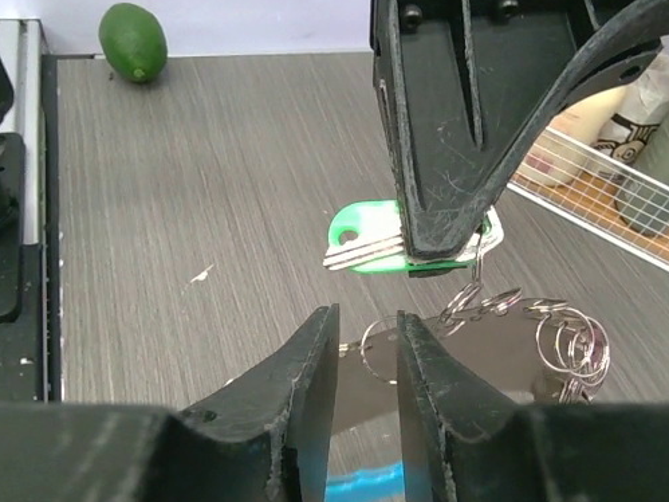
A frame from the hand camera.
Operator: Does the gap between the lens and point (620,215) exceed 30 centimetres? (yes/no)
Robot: yes
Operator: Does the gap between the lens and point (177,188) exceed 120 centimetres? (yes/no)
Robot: no
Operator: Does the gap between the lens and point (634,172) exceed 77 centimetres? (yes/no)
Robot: no
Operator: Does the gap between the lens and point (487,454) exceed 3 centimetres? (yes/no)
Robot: yes
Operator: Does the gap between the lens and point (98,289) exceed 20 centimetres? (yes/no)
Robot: yes
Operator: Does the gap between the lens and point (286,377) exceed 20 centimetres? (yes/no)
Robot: no
